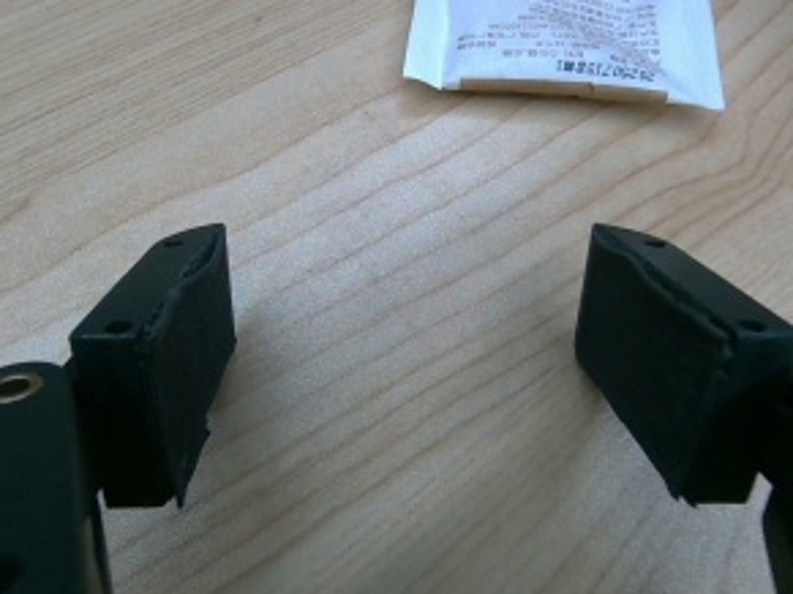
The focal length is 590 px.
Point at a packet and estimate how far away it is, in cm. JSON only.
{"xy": [560, 23], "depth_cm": 13.0}
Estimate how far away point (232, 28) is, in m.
0.138
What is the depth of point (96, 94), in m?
0.128
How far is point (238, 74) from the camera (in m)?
0.131
